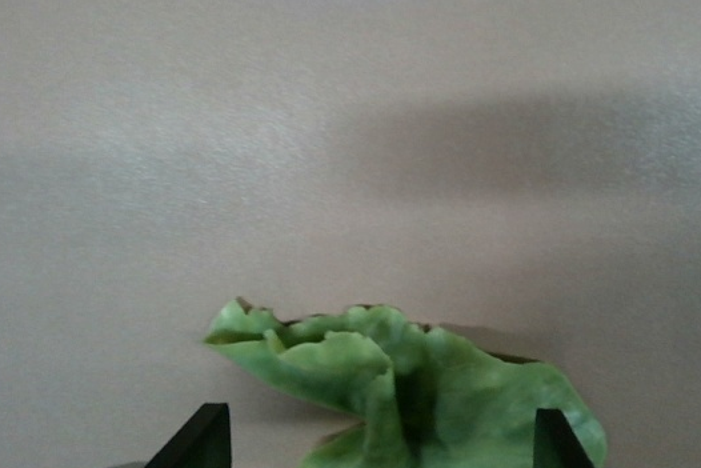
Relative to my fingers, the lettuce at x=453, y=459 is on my right.
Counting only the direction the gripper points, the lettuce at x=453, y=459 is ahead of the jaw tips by 0.8 centimeters.
